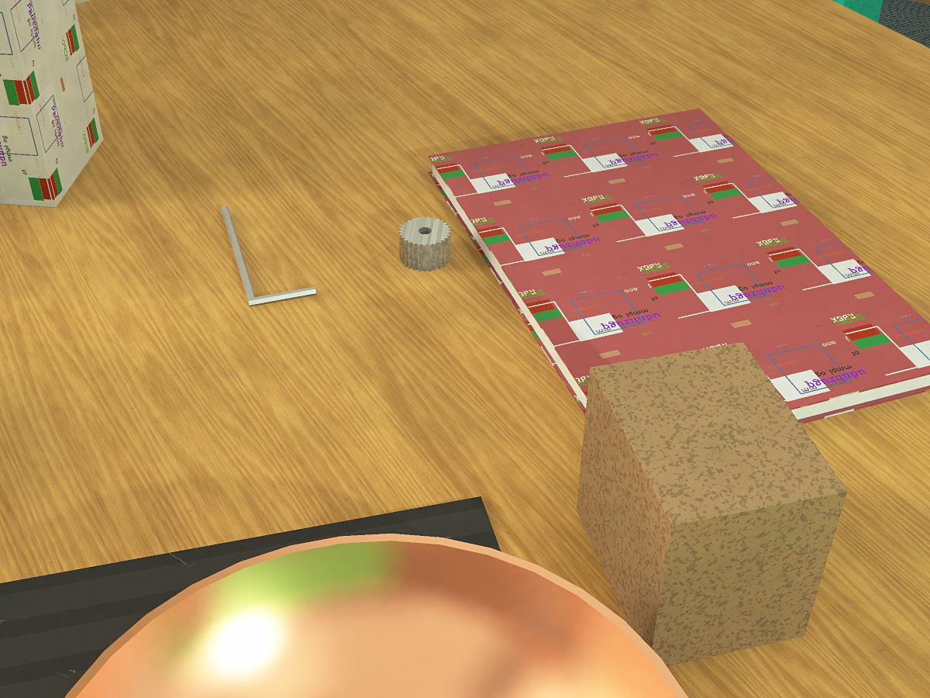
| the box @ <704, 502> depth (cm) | 35.4 |
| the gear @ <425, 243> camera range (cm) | 55.9 |
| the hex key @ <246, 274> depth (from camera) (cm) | 55.9 |
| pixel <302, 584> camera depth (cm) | 37.3 |
